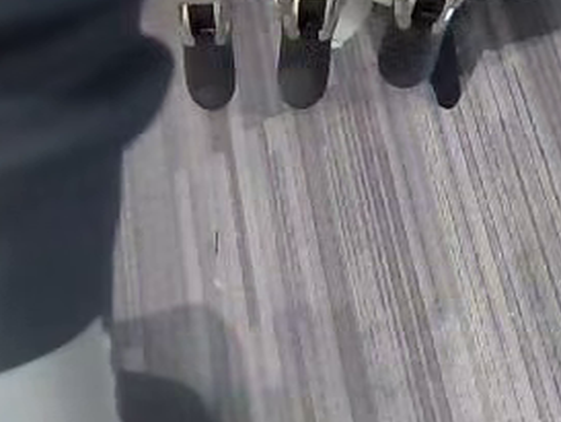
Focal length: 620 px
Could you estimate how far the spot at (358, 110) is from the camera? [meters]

0.773 meters.

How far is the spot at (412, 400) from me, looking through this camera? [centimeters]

63.7 centimeters.

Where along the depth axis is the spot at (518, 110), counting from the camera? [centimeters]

67.8 centimeters.

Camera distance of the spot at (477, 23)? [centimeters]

73.1 centimeters.

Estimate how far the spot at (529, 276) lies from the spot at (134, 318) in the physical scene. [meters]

0.518 meters.

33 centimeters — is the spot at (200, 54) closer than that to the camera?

Yes.

